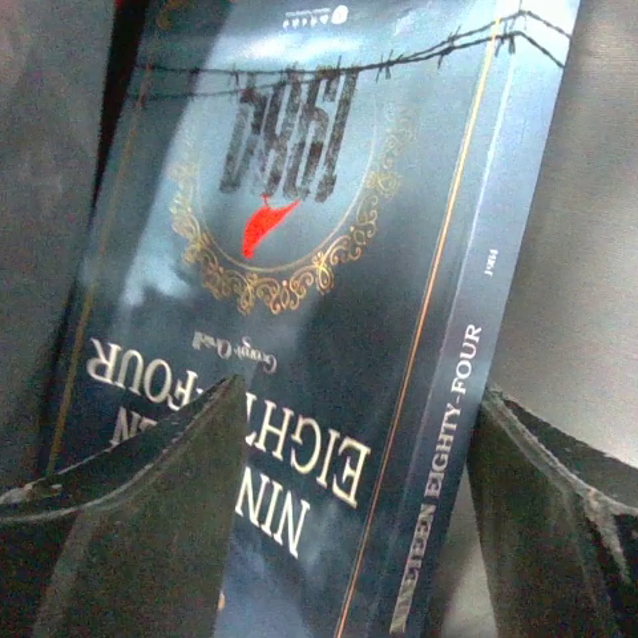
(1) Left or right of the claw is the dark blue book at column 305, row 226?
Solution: left
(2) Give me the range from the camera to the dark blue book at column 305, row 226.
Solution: 15.3 cm
